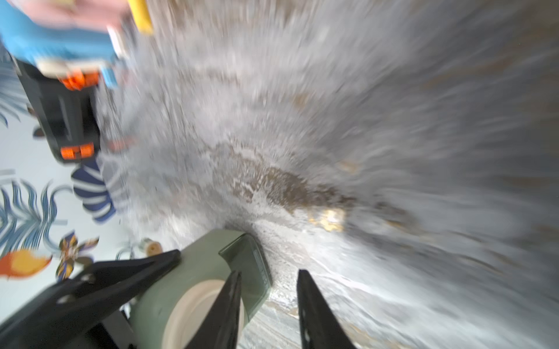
[request] How far past the fingertips, in the pointing direction, is the tray near (246, 266)?
[A] 4.1 cm
[B] 2.2 cm
[reply] A
[request] left or right of the jaws: the tray near (246, 266)
[A] right
[B] left
[reply] B
